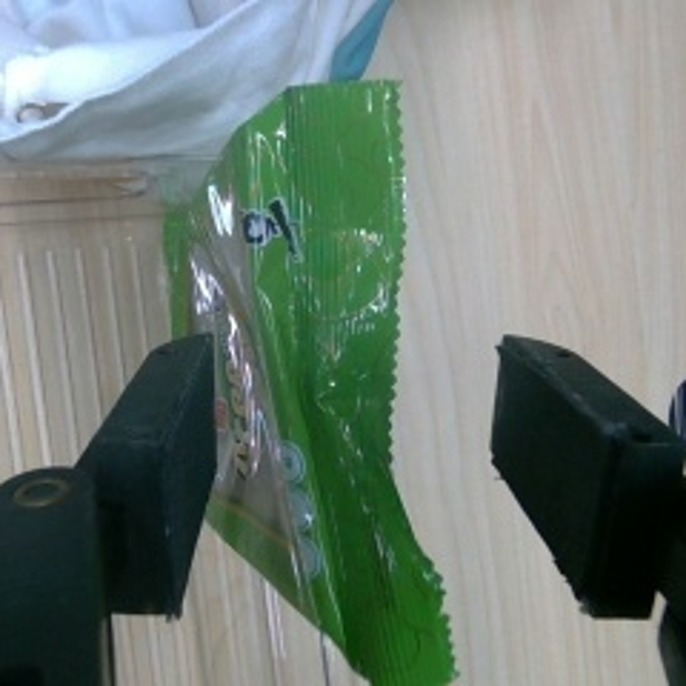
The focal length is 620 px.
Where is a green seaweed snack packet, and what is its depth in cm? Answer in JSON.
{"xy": [284, 241], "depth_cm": 12.1}
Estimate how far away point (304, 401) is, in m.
0.122
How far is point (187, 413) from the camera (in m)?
0.081
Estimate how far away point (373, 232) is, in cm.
11.9
